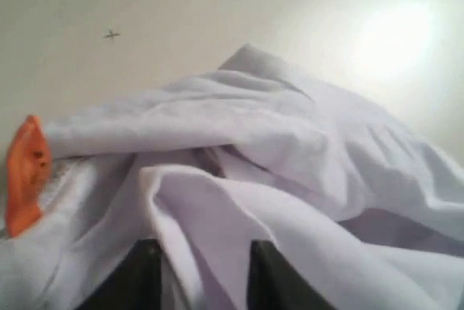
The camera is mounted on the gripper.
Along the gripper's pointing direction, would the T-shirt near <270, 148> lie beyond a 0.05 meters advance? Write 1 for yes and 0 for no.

1

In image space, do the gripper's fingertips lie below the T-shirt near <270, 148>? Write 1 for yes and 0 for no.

1.

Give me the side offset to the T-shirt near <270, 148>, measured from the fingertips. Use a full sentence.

The left-right offset of the T-shirt near <270, 148> with respect to the end effector is 0.029 meters right.

